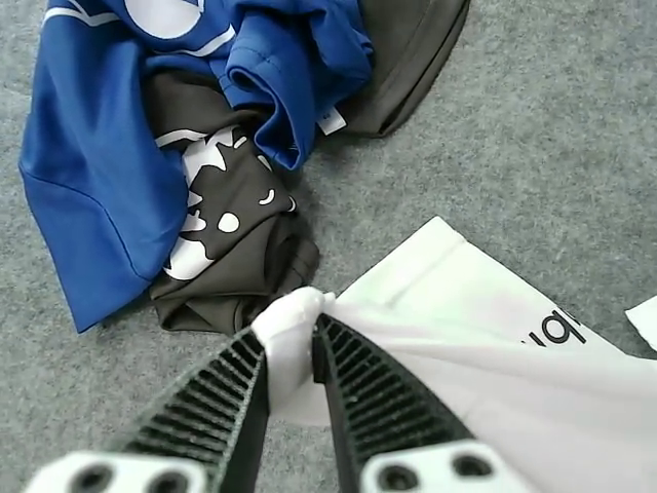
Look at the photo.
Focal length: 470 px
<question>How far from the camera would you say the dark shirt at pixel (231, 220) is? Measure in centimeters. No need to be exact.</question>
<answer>About 23 centimeters</answer>
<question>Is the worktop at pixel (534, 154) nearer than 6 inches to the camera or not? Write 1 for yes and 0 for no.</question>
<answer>0</answer>
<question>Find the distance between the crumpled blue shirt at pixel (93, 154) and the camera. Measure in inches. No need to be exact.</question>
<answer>About 9 inches</answer>
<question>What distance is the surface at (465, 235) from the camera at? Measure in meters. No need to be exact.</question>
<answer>About 0.24 meters</answer>
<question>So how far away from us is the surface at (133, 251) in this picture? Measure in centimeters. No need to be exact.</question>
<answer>About 24 centimeters</answer>
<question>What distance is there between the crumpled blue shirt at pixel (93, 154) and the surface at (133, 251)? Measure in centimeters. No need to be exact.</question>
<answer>About 5 centimeters</answer>
